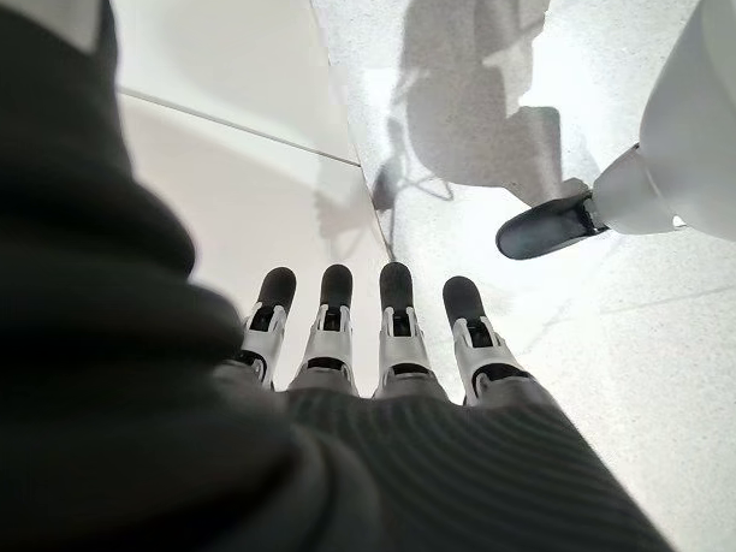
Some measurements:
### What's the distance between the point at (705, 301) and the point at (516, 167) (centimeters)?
In the real scene, the point at (705, 301) and the point at (516, 167) are separated by 29.1 centimeters, point to point.

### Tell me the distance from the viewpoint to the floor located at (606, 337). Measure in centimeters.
The floor located at (606, 337) appears at a camera distance of 52.4 centimeters.

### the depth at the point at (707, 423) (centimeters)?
The depth of the point at (707, 423) is 50.6 centimeters.

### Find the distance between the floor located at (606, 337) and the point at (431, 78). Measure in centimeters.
The real-world distance between the floor located at (606, 337) and the point at (431, 78) is approximately 43.7 centimeters.

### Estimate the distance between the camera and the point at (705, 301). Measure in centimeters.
The camera is separated from the point at (705, 301) by 48.7 centimeters.

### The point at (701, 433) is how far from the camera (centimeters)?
From the viewpoint of this photo, the point at (701, 433) is 50.9 centimeters away.

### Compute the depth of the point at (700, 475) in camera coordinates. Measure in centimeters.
The camera is separated from the point at (700, 475) by 51.7 centimeters.

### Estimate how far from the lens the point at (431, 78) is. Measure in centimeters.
In this image, the depth of the point at (431, 78) is roughly 51.9 centimeters.

